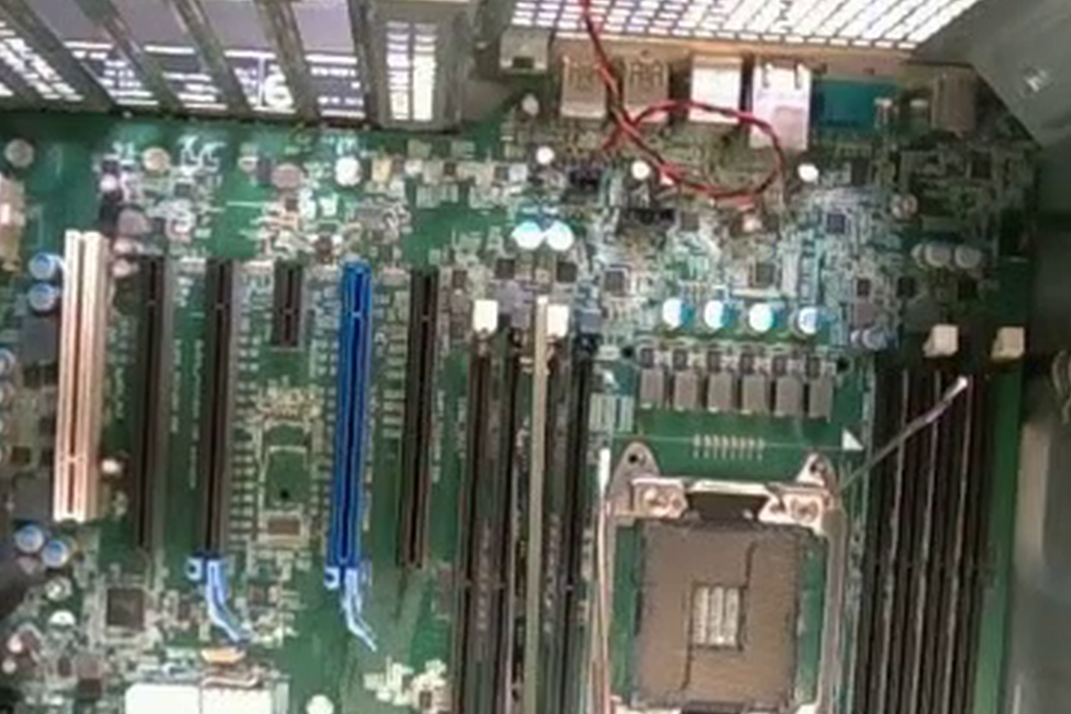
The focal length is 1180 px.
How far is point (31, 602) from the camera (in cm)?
35.6
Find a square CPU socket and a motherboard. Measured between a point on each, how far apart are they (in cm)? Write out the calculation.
Square CPU socket: pixel (721, 605), depth: about 35.8 cm
Motherboard: pixel (423, 462), depth: about 35.2 cm
Offset in the image plane: about 10.1 cm
Depth offset = 35.8 - 35.2 = 0.6 cm
Total distance = sqrt(offset in the image plane^2 + depth offset^2) = sqrt(10.1^2 + 0.6^2) = 10.1 cm
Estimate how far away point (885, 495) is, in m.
0.357
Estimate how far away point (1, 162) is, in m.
0.349
